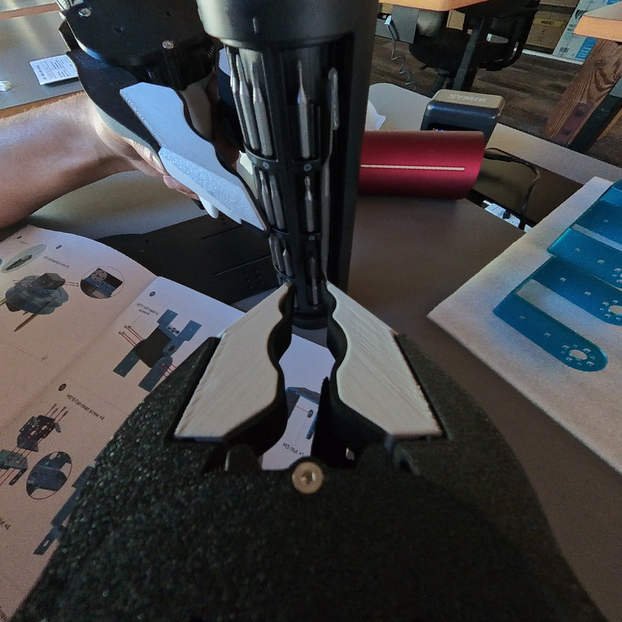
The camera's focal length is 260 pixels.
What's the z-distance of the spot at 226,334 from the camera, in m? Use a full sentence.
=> In this image, the depth of the spot at 226,334 is roughly 0.095 m.
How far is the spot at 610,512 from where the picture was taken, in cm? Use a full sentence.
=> The spot at 610,512 appears at a camera distance of 13.5 cm.
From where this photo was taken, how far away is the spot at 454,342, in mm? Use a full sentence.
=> From the lens, the spot at 454,342 is about 192 mm away.
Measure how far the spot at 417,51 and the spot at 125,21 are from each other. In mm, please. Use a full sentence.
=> The 3D distance between the spot at 417,51 and the spot at 125,21 comes to 2191 mm.
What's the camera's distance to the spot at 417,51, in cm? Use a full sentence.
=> The distance between the lens and the spot at 417,51 is 160.7 cm.
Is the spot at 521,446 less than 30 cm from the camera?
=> Yes.
